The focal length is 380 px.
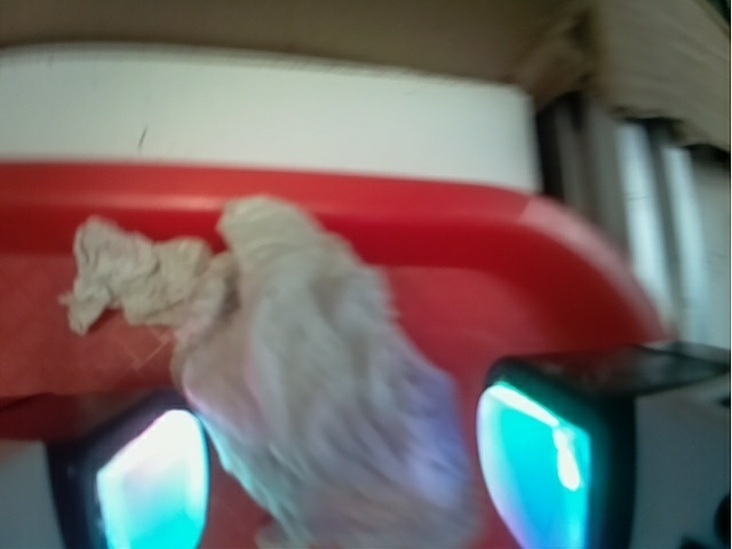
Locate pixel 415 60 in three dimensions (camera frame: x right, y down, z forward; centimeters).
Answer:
(2.2, -7.1, 11.8)

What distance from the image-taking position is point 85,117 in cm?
9.8

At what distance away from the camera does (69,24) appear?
9.5cm

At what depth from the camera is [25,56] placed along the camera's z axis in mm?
98

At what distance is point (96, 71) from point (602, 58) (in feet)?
0.500

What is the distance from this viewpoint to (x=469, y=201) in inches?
3.57

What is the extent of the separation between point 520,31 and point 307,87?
6.8 cm

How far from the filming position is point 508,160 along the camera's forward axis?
4.82 inches

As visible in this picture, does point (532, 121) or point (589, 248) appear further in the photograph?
point (532, 121)

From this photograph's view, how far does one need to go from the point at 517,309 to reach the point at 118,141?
0.396 ft

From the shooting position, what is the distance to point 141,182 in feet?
0.254

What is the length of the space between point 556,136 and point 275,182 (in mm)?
102

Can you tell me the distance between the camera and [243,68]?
4.35 inches

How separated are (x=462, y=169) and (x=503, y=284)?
39 millimetres

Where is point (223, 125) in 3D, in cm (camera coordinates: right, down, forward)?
(-3.5, -4.4, 10.6)

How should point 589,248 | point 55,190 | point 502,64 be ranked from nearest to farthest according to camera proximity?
point 55,190 → point 589,248 → point 502,64

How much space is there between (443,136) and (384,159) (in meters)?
0.022

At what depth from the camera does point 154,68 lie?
0.345 ft

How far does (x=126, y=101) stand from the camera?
10.2 centimetres

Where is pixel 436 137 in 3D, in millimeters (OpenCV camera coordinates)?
(28, -45, 119)

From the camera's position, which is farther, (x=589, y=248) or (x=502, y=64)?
(x=502, y=64)

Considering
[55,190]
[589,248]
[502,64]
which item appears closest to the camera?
[55,190]

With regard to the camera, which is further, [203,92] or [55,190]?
[203,92]
